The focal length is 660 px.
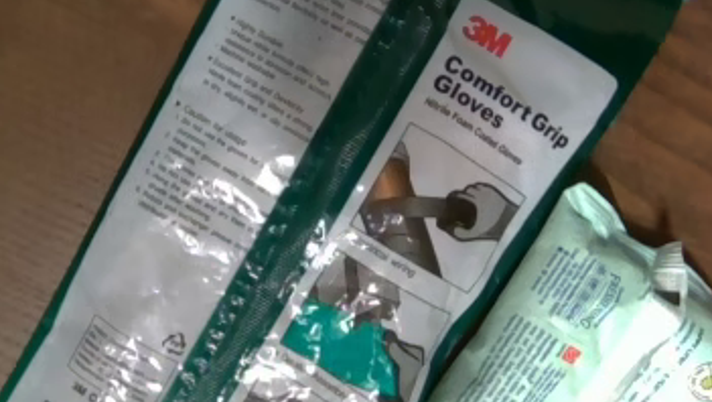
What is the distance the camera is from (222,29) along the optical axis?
218mm

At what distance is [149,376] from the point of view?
22.3 centimetres

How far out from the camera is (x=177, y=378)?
0.223 meters

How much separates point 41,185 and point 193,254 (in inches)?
2.50

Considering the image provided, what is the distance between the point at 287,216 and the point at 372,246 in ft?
0.098

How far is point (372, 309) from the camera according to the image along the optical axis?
0.222 metres

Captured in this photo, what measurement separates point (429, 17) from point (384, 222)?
0.067 meters

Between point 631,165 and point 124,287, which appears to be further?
point 631,165

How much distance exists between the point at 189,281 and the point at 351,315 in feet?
0.185

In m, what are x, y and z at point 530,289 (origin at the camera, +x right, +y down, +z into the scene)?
(0.057, 0.029, 0.224)

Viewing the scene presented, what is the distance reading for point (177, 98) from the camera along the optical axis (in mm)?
219

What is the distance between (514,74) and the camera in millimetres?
221

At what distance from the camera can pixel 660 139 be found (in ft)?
0.794

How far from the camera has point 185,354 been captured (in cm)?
22.2

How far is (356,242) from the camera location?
218mm

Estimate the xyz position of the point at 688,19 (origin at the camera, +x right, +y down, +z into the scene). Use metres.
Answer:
(0.112, -0.062, 0.239)

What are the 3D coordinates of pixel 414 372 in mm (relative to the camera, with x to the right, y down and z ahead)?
(19, 58, 226)

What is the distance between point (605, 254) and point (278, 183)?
0.109m

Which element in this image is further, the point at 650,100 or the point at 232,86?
the point at 650,100

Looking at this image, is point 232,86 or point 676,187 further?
point 676,187
